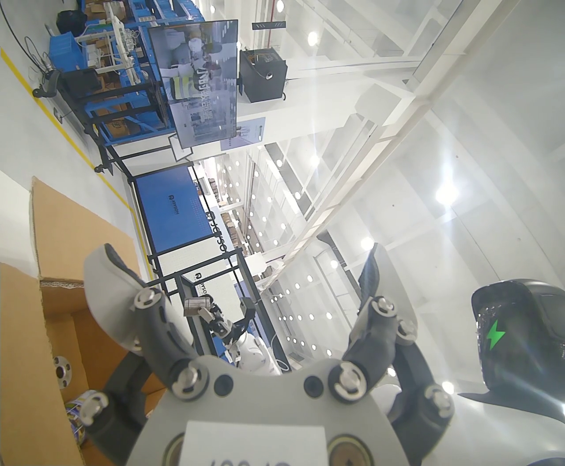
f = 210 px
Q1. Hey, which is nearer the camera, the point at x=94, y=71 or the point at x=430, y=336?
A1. The point at x=94, y=71, by the look of it.

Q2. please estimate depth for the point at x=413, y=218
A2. Looks like 4.41 m.

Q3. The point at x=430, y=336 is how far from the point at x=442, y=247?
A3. Close to 1.99 m.

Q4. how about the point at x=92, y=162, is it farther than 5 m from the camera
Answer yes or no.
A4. No.

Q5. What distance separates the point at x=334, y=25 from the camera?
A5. I'd say 3.83 m.

